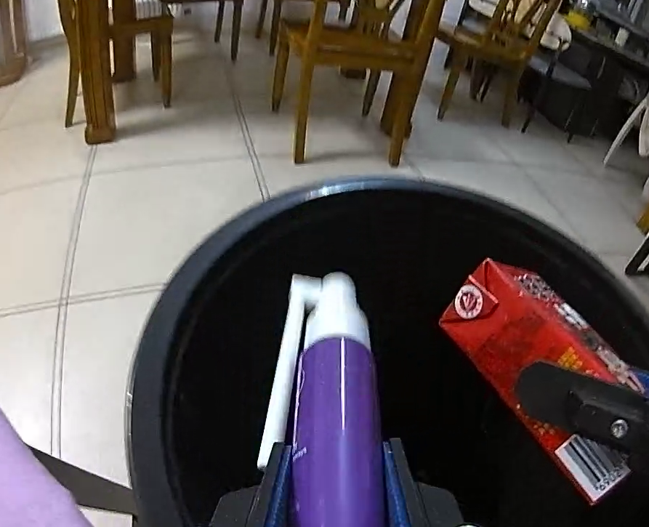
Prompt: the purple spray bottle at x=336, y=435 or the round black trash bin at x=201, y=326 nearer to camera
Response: the purple spray bottle

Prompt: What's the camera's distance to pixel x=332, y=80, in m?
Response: about 2.32 m

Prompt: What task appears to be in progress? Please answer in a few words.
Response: Placing items into a bin

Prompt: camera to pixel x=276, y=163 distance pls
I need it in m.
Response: about 1.59 m

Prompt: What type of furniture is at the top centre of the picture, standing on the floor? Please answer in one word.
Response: Chair

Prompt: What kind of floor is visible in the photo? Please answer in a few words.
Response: Light-coloured tiled floor

